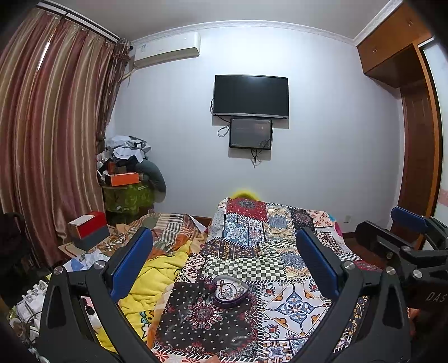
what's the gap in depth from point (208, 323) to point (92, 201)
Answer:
3.5 ft.
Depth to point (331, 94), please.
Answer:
About 4.6 ft.
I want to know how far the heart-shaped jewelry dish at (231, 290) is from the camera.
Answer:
I'd say 1.3 ft.
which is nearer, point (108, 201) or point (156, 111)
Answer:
Going with point (108, 201).
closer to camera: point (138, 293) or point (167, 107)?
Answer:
Point (138, 293) is closer to the camera.
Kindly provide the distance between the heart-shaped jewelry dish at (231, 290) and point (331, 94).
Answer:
About 6.4 ft apart.
